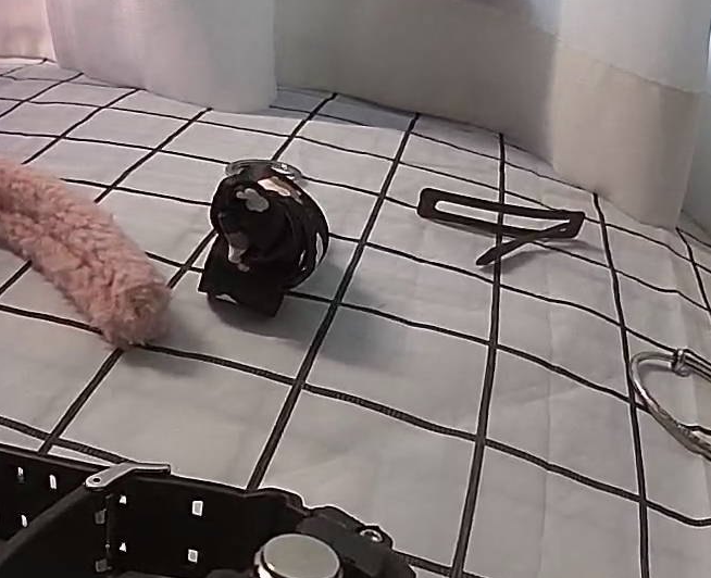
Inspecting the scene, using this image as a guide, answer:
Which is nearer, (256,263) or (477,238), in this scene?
(256,263)

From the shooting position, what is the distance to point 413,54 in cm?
35.1

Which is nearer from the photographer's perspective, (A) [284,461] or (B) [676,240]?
(A) [284,461]

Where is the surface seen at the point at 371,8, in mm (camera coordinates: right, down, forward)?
(16, -154, 343)

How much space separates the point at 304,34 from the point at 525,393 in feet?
0.83

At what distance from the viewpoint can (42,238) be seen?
0.18 m

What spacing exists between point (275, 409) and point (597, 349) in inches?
4.34

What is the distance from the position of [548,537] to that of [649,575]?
2.9 cm

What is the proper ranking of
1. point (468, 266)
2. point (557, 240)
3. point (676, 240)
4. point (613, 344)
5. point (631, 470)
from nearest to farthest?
point (631, 470)
point (613, 344)
point (468, 266)
point (557, 240)
point (676, 240)

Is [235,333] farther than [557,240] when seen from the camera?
No

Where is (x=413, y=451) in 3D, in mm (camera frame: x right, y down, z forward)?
(14, 37, 154)

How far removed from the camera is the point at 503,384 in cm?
18.1

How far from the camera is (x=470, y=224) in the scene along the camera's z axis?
255 millimetres

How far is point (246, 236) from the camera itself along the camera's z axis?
168 mm

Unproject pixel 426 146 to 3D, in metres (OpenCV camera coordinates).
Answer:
(0.036, -0.069, 0.317)

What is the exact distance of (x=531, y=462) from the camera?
15.9 centimetres

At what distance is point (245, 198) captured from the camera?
16.3 cm

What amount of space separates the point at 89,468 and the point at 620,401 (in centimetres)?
15.0

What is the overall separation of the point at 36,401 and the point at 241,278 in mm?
62

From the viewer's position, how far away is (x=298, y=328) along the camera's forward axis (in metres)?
0.18

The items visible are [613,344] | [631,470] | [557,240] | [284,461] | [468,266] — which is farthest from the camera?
[557,240]

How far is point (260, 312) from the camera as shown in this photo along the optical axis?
0.18 meters

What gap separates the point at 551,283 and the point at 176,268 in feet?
0.42
